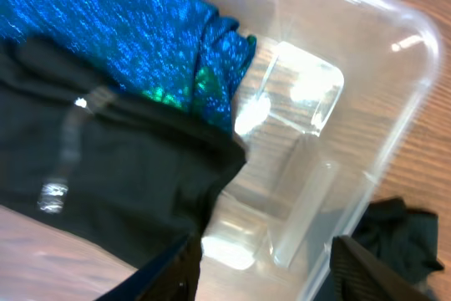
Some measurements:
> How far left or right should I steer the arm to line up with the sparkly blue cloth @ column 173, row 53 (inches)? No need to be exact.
3 inches left
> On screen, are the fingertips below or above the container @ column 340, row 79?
below
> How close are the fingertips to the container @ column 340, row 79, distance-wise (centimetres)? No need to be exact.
22 centimetres
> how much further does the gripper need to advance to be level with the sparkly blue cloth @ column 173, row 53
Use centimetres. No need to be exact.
16 centimetres
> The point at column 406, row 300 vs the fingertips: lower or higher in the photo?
lower
